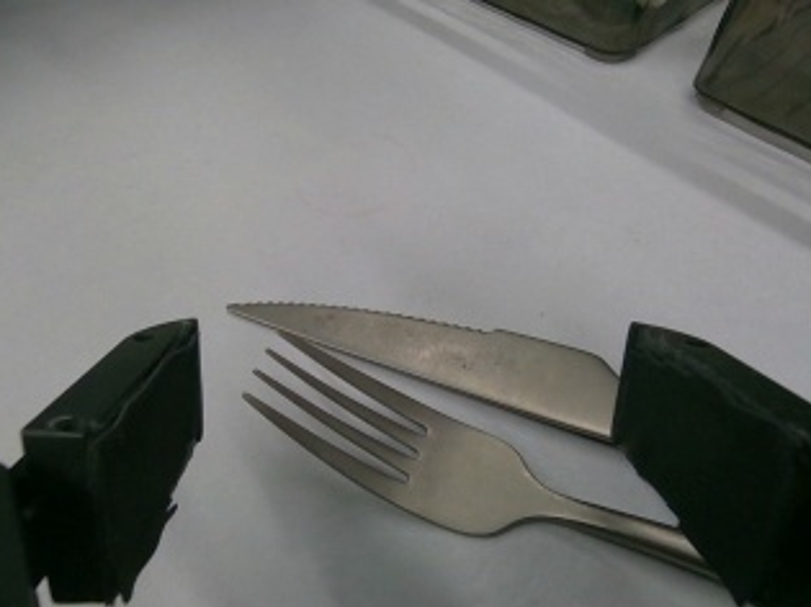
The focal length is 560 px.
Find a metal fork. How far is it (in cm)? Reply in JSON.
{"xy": [456, 479], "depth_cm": 12.0}
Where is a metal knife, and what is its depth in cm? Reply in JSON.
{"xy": [539, 379], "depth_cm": 13.1}
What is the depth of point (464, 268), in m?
0.154
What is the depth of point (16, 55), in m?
0.256
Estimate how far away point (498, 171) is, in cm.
17.4
